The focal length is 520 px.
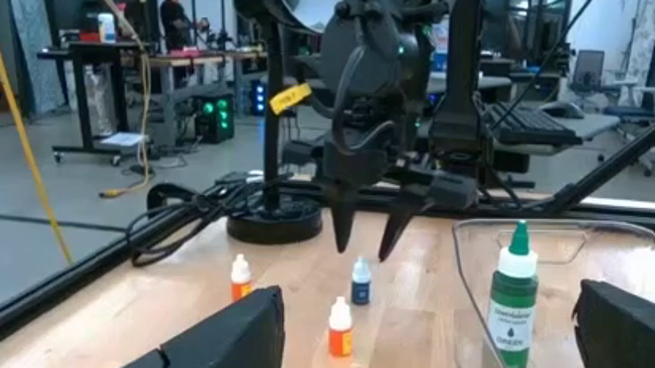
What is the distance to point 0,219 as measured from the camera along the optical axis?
3246 mm

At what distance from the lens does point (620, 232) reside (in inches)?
27.62

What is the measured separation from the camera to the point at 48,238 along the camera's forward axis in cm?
296.6

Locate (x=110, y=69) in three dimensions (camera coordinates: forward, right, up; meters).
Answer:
(4.545, -1.809, 0.960)

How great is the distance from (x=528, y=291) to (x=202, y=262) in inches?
14.53

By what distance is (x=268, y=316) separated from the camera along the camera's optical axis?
0.094m

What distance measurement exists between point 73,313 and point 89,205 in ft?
10.515

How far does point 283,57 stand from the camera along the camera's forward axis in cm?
64.4

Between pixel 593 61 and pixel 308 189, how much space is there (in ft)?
12.687

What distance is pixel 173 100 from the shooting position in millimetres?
4578

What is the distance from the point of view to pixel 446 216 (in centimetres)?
75.6

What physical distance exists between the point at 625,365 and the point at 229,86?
5.684 metres

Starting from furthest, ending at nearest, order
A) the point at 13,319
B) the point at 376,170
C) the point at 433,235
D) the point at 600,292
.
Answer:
the point at 433,235 → the point at 13,319 → the point at 376,170 → the point at 600,292

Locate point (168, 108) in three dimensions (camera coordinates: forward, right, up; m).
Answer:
(4.538, -1.330, 0.633)

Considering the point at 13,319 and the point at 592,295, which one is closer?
the point at 592,295

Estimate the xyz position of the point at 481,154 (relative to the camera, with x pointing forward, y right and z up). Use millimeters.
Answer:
(727, 223, 42)

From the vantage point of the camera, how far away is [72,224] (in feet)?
9.841

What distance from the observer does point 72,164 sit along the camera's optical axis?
4506mm

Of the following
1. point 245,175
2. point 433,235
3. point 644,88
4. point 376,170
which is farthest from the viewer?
point 644,88

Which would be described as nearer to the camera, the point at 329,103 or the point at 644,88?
the point at 329,103

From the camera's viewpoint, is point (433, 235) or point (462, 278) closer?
point (462, 278)

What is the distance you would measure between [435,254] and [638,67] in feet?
14.154

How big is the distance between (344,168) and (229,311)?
1.046 ft
